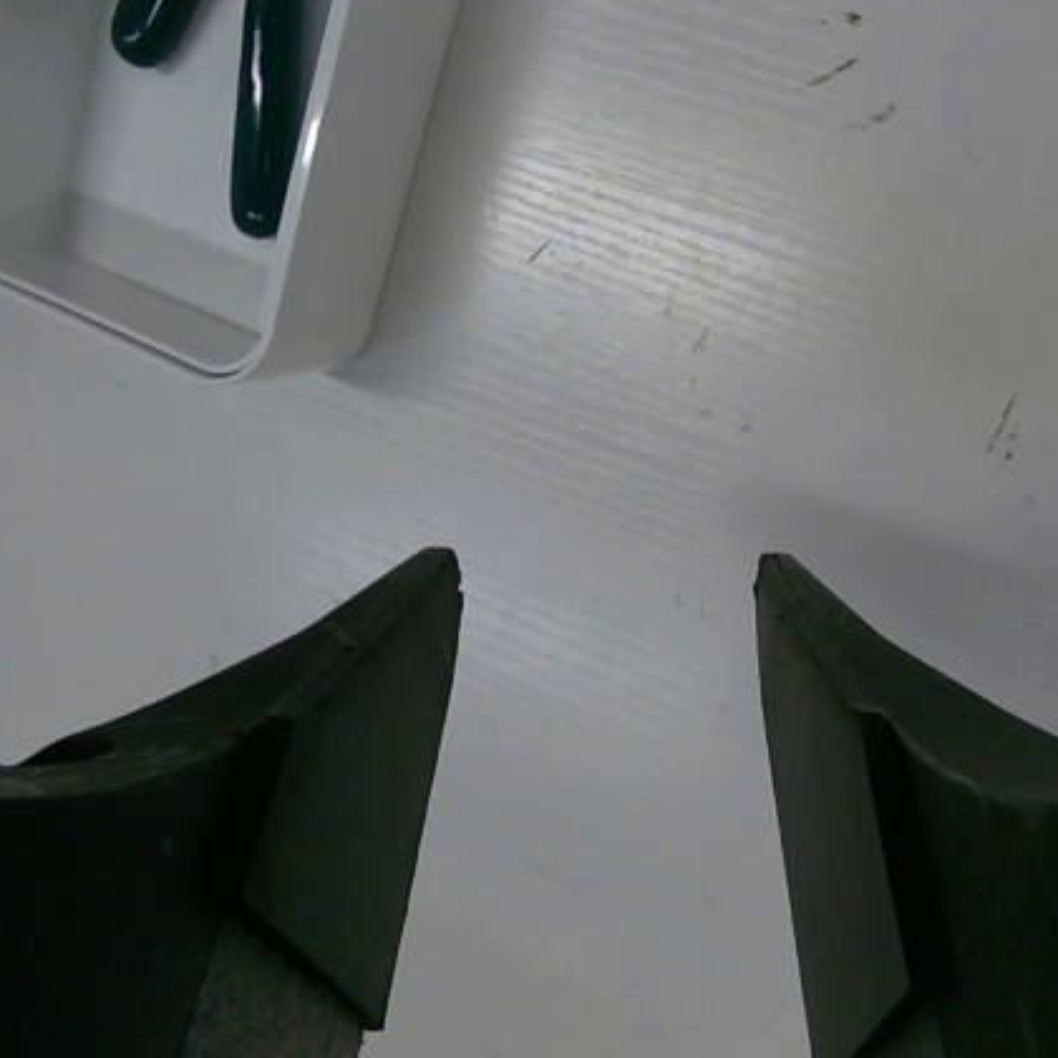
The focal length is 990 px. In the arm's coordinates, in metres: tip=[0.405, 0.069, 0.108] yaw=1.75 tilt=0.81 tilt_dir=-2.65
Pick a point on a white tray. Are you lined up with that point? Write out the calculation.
White tray: at (69, 182)
Spot straight below the gripper: (741, 486)
Gap right in the picture ≈ -0.195 m
Gap up in the picture ≈ 0.080 m
Picture right, in the arm's axes = (cos(yaw), sin(yaw)) = (cos(1.75), sin(1.75)) = (-0.178, 0.984)
Picture up, in the arm's axes = (-sin(yaw), cos(yaw)) = (-0.984, -0.178)
Move = gap right × picture right + gap up × picture up = -0.195 × (-0.178, 0.984) + 0.080 × (-0.984, -0.178) = (-0.044, -0.206) m
Goal = tip + move = (0.405, 0.069) + (-0.044, -0.206) = (0.361, -0.137) m
Distance to move = √((-0.044)² + (-0.206)²) = 0.211 m
Lined up (within 0.02 m)? 0.211 ≥ 0.02, so no
